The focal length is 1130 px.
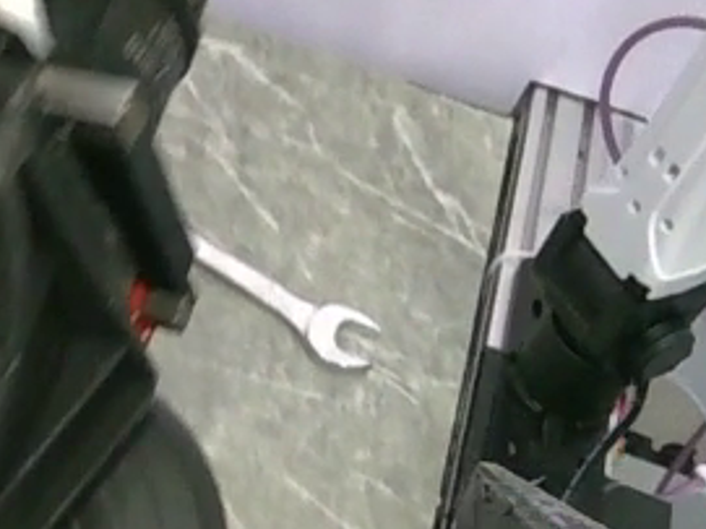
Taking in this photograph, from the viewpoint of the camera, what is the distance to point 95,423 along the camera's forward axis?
231mm

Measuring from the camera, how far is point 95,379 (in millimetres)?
220

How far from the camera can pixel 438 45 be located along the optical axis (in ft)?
2.985

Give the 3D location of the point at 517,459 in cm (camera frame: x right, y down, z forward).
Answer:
(9.2, 11.4, 66.6)

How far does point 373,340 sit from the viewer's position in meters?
0.707

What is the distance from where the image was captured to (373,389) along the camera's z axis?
26.82 inches

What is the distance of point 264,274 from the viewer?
2.344 feet

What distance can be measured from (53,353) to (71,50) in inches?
2.32

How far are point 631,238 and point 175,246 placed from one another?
0.389 meters

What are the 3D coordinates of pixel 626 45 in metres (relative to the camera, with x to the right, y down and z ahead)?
(0.177, -0.144, 0.800)

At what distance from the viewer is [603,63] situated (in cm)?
89.7

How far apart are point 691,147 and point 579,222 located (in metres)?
0.081

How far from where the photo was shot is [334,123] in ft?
2.715

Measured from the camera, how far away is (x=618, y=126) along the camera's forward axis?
2.983 ft

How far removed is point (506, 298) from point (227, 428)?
223 millimetres

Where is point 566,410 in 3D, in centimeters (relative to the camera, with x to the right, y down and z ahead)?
(12.1, 8.6, 67.9)

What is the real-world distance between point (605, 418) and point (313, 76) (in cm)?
33.3

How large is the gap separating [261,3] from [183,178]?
8.52 inches
